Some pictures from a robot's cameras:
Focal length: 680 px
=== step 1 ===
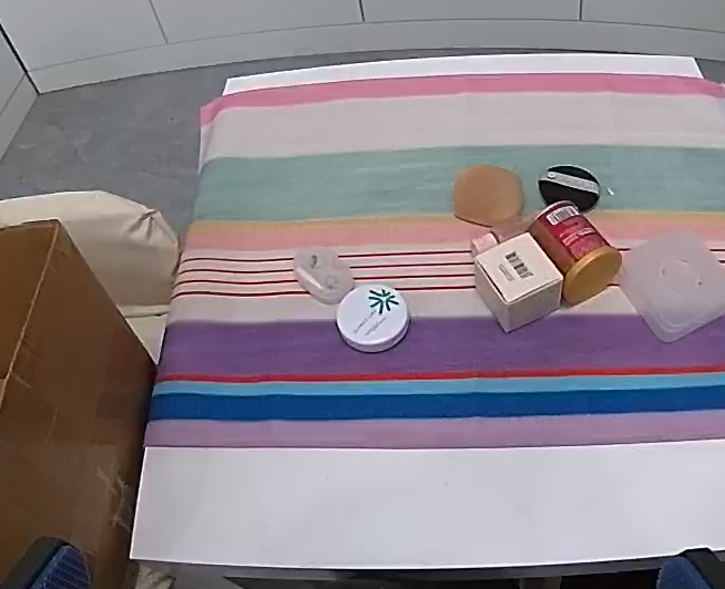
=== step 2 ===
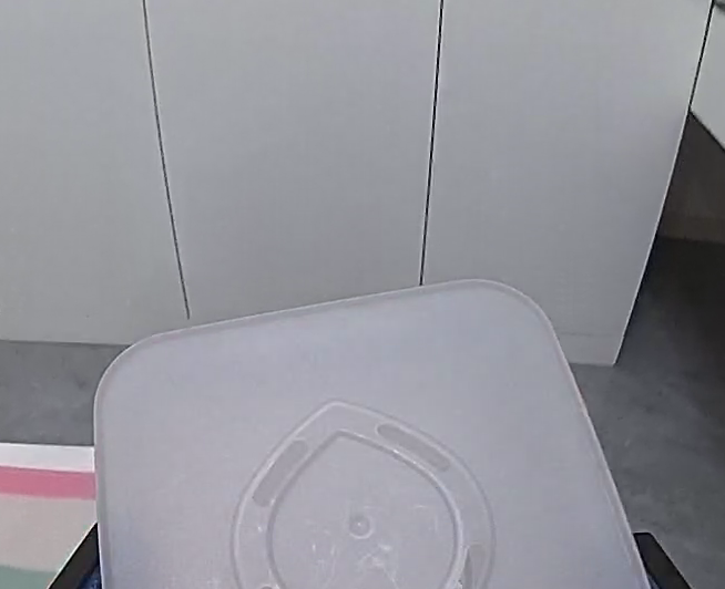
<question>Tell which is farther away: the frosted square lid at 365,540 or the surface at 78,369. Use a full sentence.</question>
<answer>Comparing the frosted square lid at 365,540 with the surface at 78,369, the object at greater depth is the surface at 78,369.</answer>
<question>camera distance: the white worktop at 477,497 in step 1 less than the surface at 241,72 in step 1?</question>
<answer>Yes.</answer>
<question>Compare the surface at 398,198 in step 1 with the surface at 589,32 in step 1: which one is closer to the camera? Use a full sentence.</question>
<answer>Of the two, the surface at 398,198 in step 1 and the surface at 589,32 in step 1, the one nearest the camera is the surface at 398,198 in step 1.</answer>
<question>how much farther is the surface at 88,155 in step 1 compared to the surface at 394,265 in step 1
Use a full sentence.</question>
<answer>Subtracting the depth of the surface at 394,265 in step 1 from that of the surface at 88,155 in step 1 gives 87.9 cm.</answer>
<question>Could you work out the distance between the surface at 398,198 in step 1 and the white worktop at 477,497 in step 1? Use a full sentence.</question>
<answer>Measured point to point, the surface at 398,198 in step 1 and the white worktop at 477,497 in step 1 are 28.7 cm apart.</answer>
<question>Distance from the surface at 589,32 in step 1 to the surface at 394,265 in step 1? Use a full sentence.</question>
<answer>From the surface at 394,265 in step 1 to the surface at 589,32 in step 1 it is 107.5 cm.</answer>
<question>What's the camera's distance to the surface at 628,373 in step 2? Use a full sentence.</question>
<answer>The camera depth at the surface at 628,373 in step 2 is 140.4 cm.</answer>
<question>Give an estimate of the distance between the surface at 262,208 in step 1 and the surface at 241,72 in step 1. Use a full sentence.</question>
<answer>The surface at 262,208 in step 1 and the surface at 241,72 in step 1 sit about 100.7 cm from each other.</answer>
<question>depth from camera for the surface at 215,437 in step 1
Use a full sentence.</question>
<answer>The camera is separated from the surface at 215,437 in step 1 by 51.8 cm.</answer>
